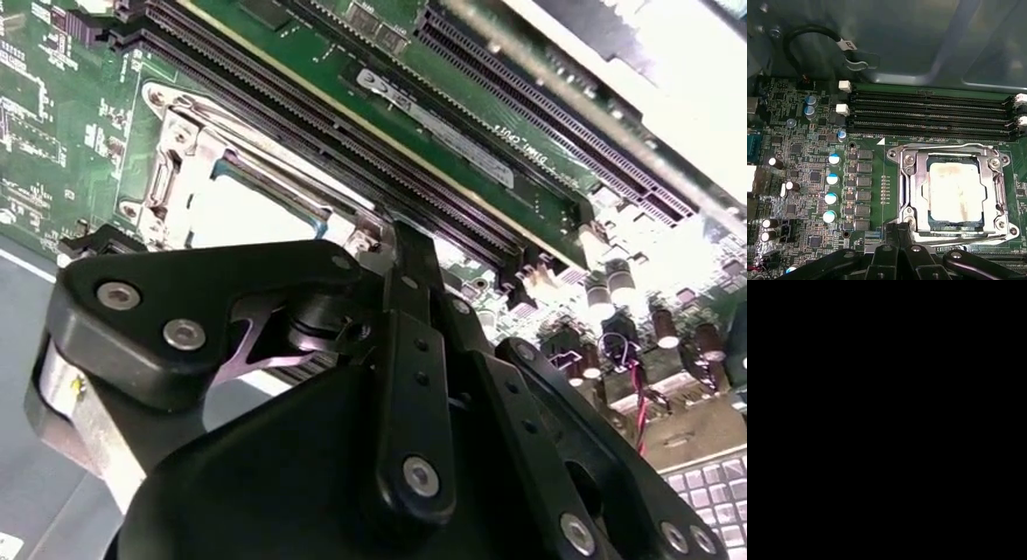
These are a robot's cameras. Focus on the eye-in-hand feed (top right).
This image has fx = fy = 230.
(1) How wide do my fingers need to spread to hold the cpu at (956, 192), in millimetres?
Solution: 45
